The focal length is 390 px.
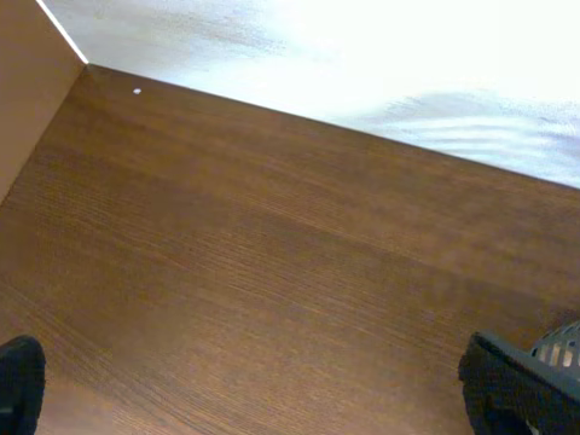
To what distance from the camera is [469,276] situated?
1.545 feet

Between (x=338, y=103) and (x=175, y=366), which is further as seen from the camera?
(x=338, y=103)

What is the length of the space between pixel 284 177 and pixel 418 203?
0.577 feet

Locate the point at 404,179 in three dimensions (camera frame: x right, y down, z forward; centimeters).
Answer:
(14.7, -4.9, 51.8)

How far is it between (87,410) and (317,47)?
0.490 meters

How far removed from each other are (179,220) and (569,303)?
0.476 meters

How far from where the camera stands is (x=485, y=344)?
88 mm

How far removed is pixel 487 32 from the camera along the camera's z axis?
0.342 m

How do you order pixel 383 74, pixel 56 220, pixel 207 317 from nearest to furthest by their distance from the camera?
pixel 383 74 < pixel 207 317 < pixel 56 220

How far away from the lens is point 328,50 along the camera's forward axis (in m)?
0.426

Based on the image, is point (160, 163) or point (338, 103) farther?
point (160, 163)

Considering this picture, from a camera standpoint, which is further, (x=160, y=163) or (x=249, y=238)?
(x=160, y=163)

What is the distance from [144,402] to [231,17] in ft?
1.471

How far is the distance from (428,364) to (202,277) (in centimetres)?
28.2

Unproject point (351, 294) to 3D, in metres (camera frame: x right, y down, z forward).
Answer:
(0.072, 0.091, 0.473)

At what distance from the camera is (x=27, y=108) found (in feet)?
1.781

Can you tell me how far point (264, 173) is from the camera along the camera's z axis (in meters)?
0.534

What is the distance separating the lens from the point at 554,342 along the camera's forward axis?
1.240 feet

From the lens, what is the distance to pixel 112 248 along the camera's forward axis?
511mm

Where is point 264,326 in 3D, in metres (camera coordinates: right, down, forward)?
(-0.032, 0.130, 0.465)

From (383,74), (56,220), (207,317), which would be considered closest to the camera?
(383,74)

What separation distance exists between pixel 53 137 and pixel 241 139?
0.293 meters

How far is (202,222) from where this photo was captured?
515 mm
